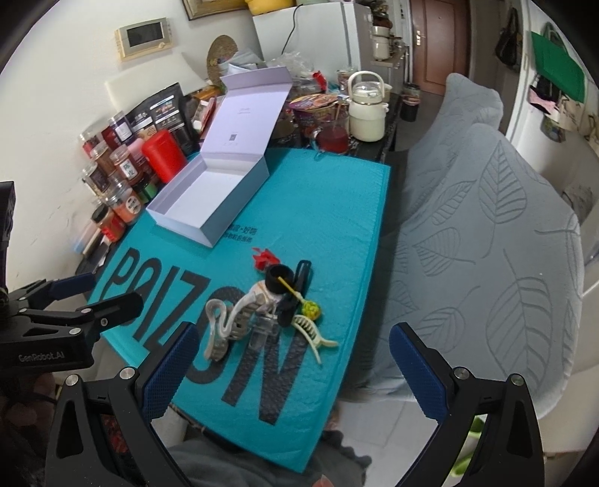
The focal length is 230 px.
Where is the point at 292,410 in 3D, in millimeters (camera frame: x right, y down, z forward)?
(-3, 199, 249)

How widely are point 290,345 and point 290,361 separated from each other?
2.3cm

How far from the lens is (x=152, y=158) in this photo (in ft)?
1.756

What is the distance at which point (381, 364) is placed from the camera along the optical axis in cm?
37.0

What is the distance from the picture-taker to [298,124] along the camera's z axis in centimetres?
58.7

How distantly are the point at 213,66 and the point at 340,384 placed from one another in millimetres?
1015

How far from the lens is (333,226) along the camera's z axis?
1.328ft

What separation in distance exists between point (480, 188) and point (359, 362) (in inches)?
15.71

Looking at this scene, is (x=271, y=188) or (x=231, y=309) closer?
(x=231, y=309)

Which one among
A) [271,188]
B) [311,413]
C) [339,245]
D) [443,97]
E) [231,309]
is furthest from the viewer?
[443,97]

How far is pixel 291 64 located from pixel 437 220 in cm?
75.2

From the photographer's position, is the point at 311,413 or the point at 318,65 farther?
the point at 318,65

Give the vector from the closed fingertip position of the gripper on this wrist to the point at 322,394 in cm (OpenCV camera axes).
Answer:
(3.5, 14.2, 12.7)

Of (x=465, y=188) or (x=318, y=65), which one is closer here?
(x=465, y=188)

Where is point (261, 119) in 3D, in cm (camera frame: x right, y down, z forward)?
(-8.0, -32.8, 48.4)

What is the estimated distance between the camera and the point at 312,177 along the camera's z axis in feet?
1.592

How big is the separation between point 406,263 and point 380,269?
0.272 ft

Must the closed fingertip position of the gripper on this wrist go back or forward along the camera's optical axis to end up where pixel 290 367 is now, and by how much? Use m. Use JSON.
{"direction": "forward", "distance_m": 0.159}

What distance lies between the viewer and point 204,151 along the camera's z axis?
55.3 centimetres

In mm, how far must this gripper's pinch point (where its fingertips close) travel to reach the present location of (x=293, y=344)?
199

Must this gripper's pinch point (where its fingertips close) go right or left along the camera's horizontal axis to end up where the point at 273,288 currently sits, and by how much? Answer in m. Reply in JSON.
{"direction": "left", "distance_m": 0.031}

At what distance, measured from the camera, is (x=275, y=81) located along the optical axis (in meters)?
0.471

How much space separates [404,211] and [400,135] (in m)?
1.647

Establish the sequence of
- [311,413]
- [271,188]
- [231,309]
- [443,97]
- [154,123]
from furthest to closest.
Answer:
[443,97], [154,123], [271,188], [231,309], [311,413]

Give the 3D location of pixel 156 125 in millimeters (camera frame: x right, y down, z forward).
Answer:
(-438, -412, 548)

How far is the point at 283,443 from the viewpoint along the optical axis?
0.222 m

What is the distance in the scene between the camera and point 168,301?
0.382 m
